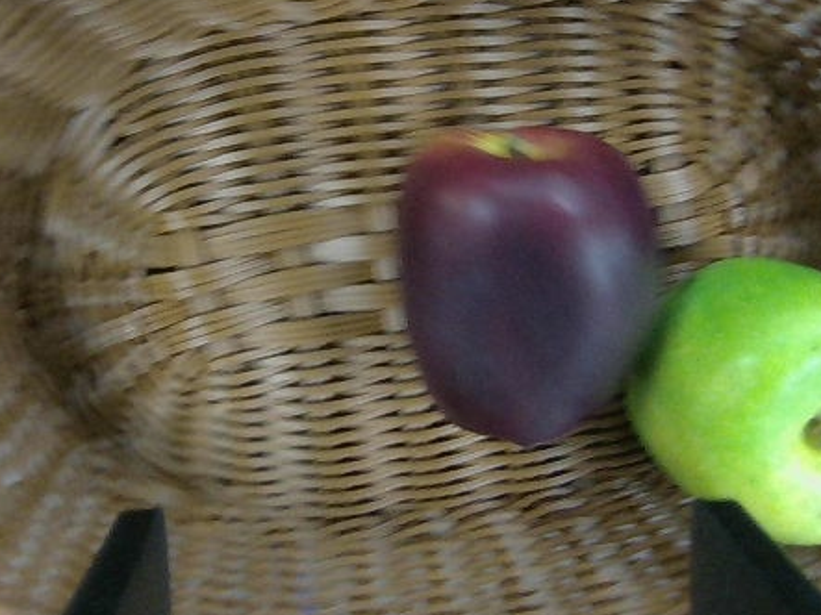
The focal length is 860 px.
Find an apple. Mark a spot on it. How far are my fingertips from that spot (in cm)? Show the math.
Where the fingertips would meet: at (423, 523), depth ≈ 16.0 cm
Apple: at (560, 260), depth ≈ 22.7 cm
Forward = object depth − fingertip depth = 22.7 − 16.0 = 6.7 cm
Right of the fingertips ≈ 4.1 cm
Down from the fingertips ≈ -4.5 cm
Distance = √(forward² + right² + down²) = √(6.7² + 4.1² + (-4.5)²) = 9.1 cm
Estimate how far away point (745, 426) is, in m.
0.230
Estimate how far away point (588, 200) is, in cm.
23.0
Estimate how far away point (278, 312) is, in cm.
27.4
